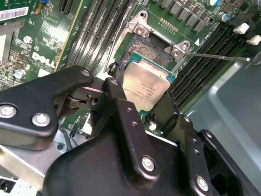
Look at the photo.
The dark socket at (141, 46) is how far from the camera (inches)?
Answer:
6.8
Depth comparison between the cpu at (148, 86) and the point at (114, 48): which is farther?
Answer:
point at (114, 48)
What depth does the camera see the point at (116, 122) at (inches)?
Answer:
3.2
